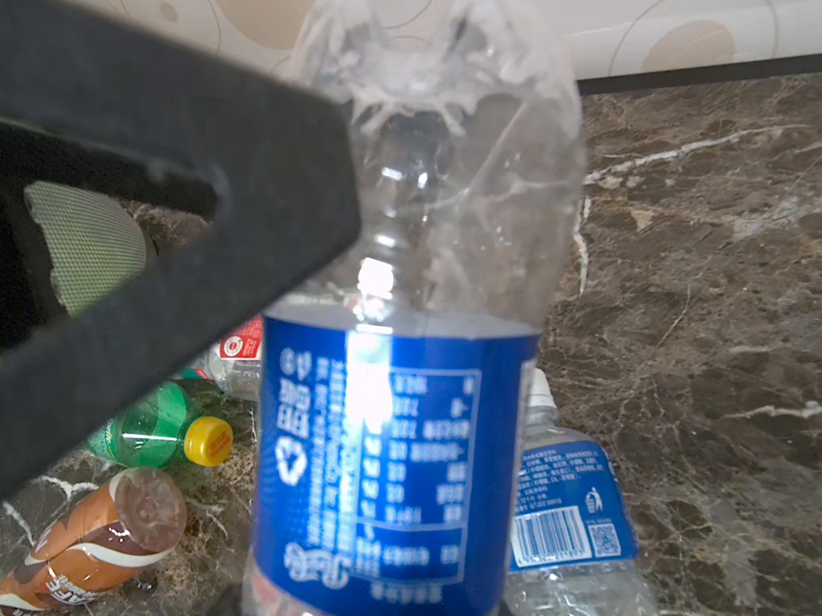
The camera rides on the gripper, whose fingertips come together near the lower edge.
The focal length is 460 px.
Along the approach direction, how far is the brown bottle at pixel x=123, y=526 past the fingertips, in cm? Just the number.
13.3
Is the gripper more to the left than the yellow cap is? True or false?
false
The brown bottle at pixel x=123, y=526 sideways from the fingers: how far, in cm? Just the number. Use signs: + is right.
-14.0
